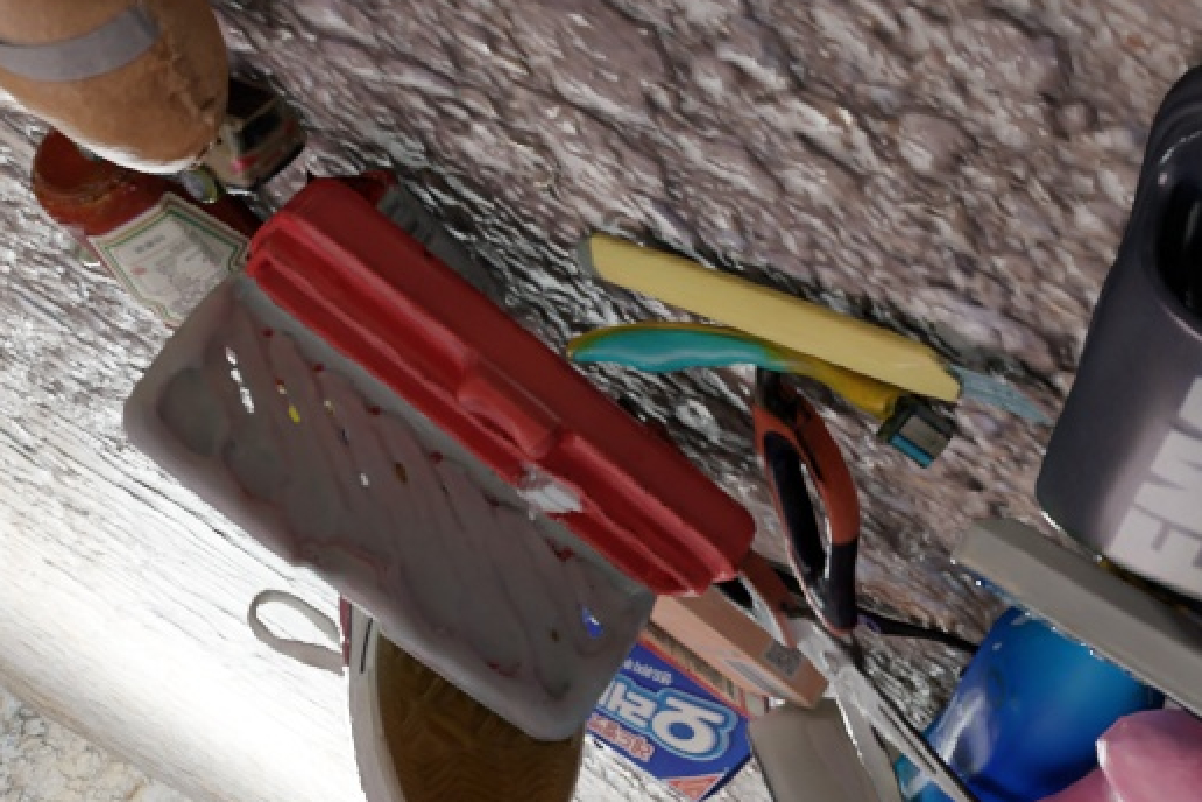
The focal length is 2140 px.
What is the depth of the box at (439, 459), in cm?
73.7
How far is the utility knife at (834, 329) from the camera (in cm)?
65.9
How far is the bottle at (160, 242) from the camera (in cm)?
86.8
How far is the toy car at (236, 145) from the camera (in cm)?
75.6
